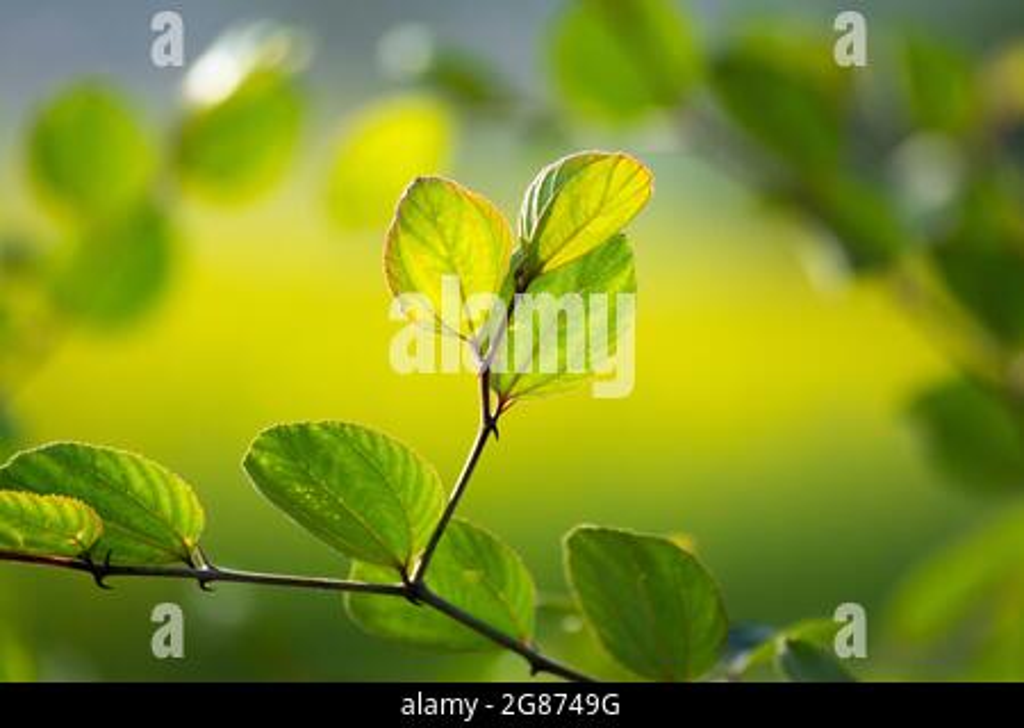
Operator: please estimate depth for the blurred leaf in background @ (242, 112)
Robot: Roughly 22.8 in from the viewpoint.
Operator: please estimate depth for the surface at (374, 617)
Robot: Roughly 15.0 in from the viewpoint.
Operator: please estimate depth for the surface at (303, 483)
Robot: Roughly 13.7 in from the viewpoint.
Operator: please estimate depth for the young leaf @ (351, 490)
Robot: Roughly 13.8 in from the viewpoint.
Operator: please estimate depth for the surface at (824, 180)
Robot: Roughly 22.5 in from the viewpoint.
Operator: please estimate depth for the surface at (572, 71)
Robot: Roughly 24.2 in from the viewpoint.
